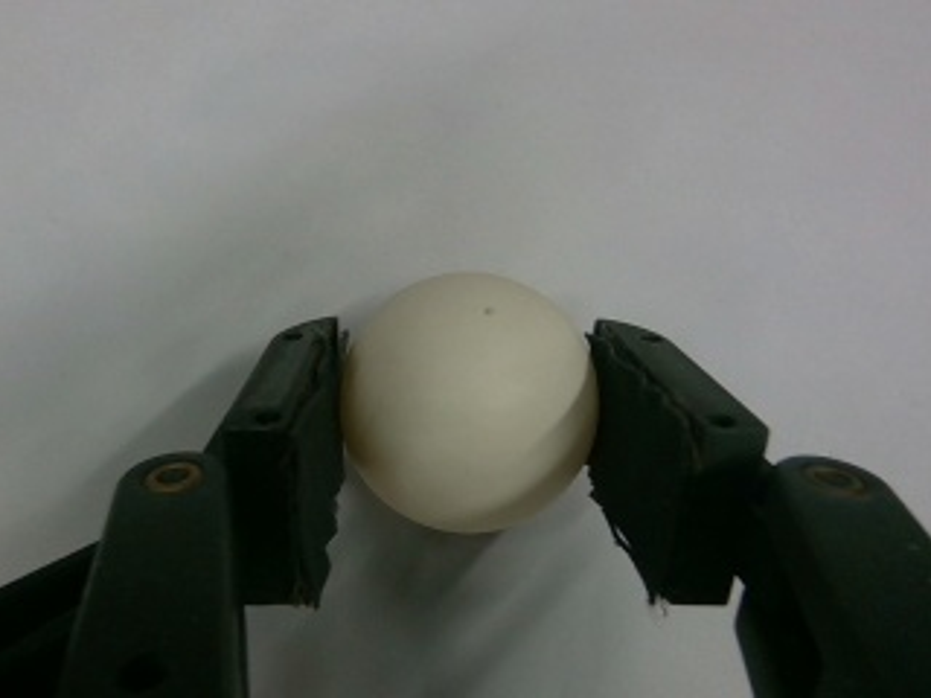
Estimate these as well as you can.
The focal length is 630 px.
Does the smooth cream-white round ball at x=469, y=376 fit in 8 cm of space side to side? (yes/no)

Yes.

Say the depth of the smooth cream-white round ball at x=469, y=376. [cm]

7 cm.

